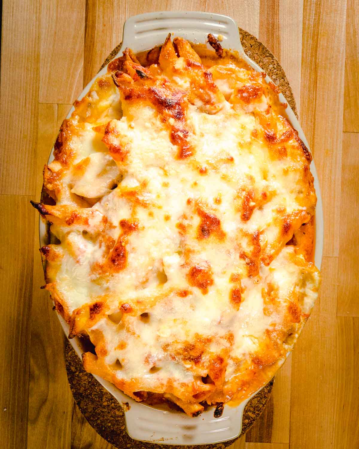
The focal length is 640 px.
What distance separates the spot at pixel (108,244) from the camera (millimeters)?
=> 438 mm
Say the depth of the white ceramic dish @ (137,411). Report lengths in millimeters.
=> 476 mm
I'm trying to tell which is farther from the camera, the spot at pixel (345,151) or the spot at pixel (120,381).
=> the spot at pixel (345,151)
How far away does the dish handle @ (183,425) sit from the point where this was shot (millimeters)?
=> 480 mm
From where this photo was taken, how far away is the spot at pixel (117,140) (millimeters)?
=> 438 mm
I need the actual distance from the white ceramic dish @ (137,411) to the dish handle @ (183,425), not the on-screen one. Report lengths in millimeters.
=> 37 mm
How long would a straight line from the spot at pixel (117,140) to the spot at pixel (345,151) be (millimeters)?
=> 229 mm
